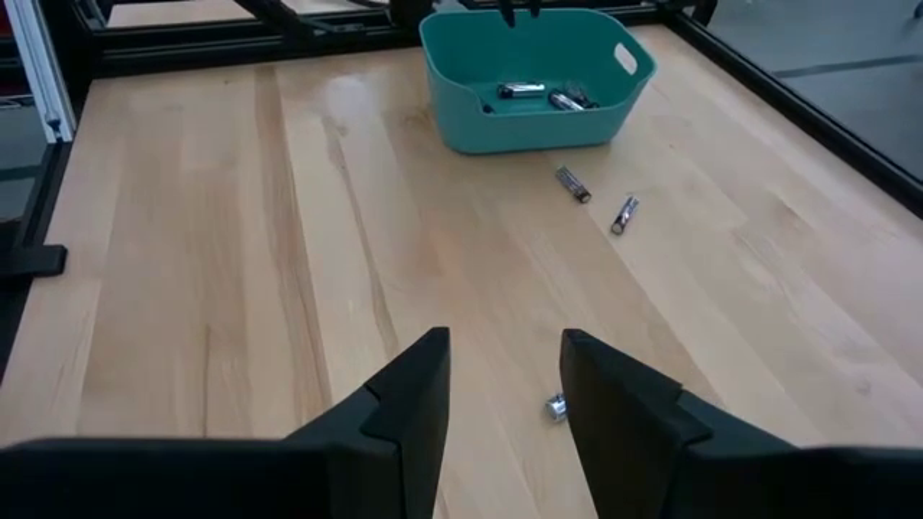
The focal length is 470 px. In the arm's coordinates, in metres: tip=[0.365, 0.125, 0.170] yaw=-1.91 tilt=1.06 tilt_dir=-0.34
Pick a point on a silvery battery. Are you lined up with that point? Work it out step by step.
Silvery battery: pixel (553, 408)
Where the gripper would land if it went straight down: (487, 517)
Offset right in the image ≈ 0.041 m
Offset up in the image ≈ 0.059 m
Image right, in the arm's axes = (cos(yaw), sin(yaw)) = (cos(-1.91), sin(-1.91)) = (-0.333, -0.943)
Image up, in the arm's axes = (-sin(yaw), cos(yaw)) = (0.943, -0.333)
Move = offset right × image right + offset up × image up = 0.041 × (-0.333, -0.943) + 0.059 × (0.943, -0.333) = (0.042, -0.058) m
New position = tip + move = (0.365, 0.125) + (0.042, -0.058) = (0.407, 0.067) m
Length of the move = √(0.042² + (-0.058)²) = 0.072 m
Lined up (within 0.02 m)? 0.072 ≥ 0.02, so no
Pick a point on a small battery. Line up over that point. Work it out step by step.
Small battery: pixel (568, 180)
Where the gripper would land if it went straight down: (487, 517)
Offset right in the image ≈ 0.082 m
Offset up in the image ≈ 0.275 m
Image right, in the arm's axes = (cos(yaw), sin(yaw)) = (cos(-1.91), sin(-1.91)) = (-0.333, -0.943)
Image up, in the arm's axes = (-sin(yaw), cos(yaw)) = (0.943, -0.333)
Move = offset right × image right + offset up × image up = 0.082 × (-0.333, -0.943) + 0.275 × (0.943, -0.333) = (0.232, -0.169) m
New position = tip + move = (0.365, 0.125) + (0.232, -0.169) = (0.597, -0.044) m
Length of the move = √(0.232² + (-0.169)²) = 0.287 m
Lined up to begin with (within 0.02 m)? 0.287 ≥ 0.02, so no
